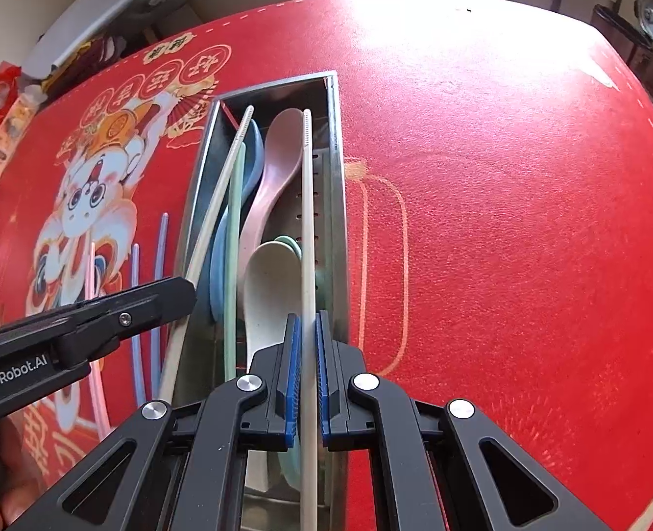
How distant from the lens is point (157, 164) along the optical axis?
0.244m

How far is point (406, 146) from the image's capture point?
0.200 meters

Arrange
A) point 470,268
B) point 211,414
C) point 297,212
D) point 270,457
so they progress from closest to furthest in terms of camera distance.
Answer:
point 211,414 < point 270,457 < point 470,268 < point 297,212

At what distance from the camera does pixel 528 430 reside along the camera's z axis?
0.130 m

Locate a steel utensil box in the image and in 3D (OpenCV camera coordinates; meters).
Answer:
(336,200), at (0.005, -0.032, 0.149)

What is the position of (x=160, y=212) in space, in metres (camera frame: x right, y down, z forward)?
(-0.138, -0.043, 0.224)

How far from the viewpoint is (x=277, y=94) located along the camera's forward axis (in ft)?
0.638

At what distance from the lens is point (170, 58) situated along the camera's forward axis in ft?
1.042

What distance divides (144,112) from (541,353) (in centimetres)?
44.1

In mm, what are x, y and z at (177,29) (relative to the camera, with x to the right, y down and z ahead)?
(-558, -903, 791)

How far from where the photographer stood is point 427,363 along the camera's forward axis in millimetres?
157

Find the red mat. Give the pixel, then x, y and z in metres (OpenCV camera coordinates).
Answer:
[507, 220], at (0.119, -0.028, 0.171)

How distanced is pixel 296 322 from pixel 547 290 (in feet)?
0.511

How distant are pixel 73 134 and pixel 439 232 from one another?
1.724ft

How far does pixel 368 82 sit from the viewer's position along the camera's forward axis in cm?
22.6

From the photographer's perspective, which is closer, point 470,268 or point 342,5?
point 470,268

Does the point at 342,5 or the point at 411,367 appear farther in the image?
the point at 342,5

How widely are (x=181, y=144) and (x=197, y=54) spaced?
0.583 ft

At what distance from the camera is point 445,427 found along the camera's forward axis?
0.066m
